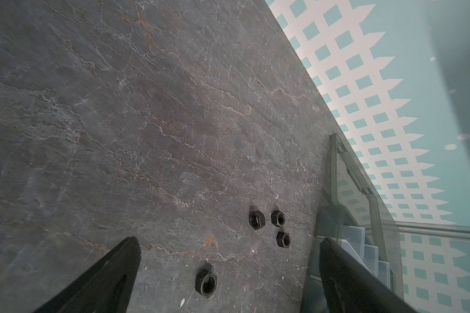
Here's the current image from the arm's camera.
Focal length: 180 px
1. how much do i slide the jaws over and up or down so they're lined up on the black nut seen at <206, 278>
Answer in a sentence.
Along its own axes, the gripper should go toward the black nut seen at <206, 278> by 2.1 cm left and 12.5 cm down.
2. In this picture, how far from the camera is the black nut seen at <206, 278>? Answer in a sentence.
Looking through the camera, the black nut seen at <206, 278> is about 20.0 cm away.
